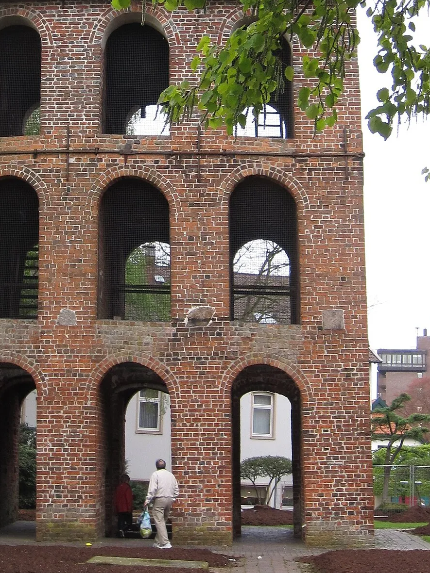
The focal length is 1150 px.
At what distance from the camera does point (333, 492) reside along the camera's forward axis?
20.2 meters

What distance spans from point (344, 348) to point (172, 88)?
43.8 ft

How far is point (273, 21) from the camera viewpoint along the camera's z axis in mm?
6226

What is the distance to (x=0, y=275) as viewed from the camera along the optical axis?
22.9m

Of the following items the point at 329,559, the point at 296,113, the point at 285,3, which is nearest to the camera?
the point at 285,3

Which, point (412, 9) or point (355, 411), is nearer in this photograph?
point (412, 9)

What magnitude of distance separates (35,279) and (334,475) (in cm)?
753

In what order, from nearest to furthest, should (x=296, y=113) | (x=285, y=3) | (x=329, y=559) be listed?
(x=285, y=3), (x=329, y=559), (x=296, y=113)

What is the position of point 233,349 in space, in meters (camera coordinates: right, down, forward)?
(0.32, 1.07, 20.17)

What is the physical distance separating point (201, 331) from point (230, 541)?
3.51m

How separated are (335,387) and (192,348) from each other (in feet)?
8.29

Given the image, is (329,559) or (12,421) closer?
(329,559)

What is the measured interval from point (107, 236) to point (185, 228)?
6.90 feet

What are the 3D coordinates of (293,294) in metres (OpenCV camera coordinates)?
(1.54, 0.14, 22.86)

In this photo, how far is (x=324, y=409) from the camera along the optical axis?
20.1m

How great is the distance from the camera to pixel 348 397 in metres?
20.2

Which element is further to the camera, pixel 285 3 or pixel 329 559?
pixel 329 559

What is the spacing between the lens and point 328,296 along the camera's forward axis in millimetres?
20231

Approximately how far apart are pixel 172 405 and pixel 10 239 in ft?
16.8

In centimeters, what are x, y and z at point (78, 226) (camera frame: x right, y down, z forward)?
(-239, -105, 2025)

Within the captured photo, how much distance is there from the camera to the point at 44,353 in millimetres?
20084

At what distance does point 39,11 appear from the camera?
68.3 ft

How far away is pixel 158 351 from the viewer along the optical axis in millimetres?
20146
